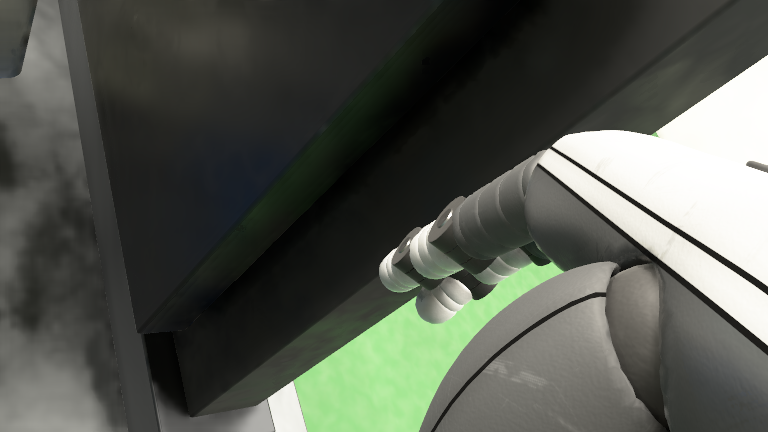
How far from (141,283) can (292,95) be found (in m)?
0.167

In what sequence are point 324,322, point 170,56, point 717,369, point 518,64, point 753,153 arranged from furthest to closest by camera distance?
point 753,153, point 170,56, point 324,322, point 518,64, point 717,369

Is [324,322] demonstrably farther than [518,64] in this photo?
Yes

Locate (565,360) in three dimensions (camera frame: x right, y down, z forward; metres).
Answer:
(0.023, 0.018, 0.081)

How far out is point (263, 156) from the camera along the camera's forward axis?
0.269 m

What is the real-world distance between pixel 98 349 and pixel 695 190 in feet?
1.454

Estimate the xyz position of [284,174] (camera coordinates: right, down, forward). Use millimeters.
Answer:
(-40, -17, 260)

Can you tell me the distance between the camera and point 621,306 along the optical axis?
8.2 cm

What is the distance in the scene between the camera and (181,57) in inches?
13.05

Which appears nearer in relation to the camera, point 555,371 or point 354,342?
point 555,371

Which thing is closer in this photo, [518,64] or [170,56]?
[518,64]

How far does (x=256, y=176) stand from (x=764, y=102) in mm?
4300

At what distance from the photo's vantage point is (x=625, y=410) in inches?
3.07

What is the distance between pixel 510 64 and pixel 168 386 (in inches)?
11.94

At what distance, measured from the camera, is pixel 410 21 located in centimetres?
20.7

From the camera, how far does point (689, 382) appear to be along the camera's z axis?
0.224 ft

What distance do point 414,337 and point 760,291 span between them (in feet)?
6.097

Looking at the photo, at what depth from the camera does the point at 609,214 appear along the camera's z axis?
9.7 cm

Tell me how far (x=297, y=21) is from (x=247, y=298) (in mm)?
168

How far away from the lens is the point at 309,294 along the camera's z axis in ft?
1.042

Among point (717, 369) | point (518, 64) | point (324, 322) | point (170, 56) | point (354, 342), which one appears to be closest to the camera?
point (717, 369)

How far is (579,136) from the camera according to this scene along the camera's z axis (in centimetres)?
12.5

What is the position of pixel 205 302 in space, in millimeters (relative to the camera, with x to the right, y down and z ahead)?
(-98, 47, 352)
